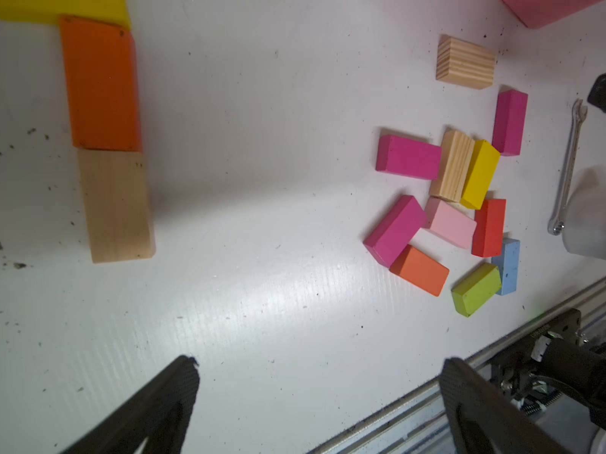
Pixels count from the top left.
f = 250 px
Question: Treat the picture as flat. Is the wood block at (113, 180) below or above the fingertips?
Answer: Above

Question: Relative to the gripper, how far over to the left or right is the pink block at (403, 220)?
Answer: 7.4 cm to the right

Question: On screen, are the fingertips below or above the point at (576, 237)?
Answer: Below

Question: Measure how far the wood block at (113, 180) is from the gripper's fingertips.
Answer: Approx. 14.5 cm

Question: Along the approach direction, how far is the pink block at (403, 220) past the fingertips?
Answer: Approx. 14.0 cm

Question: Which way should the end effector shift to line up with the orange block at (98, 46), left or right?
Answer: Left

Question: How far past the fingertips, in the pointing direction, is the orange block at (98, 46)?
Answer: Approx. 9.5 cm

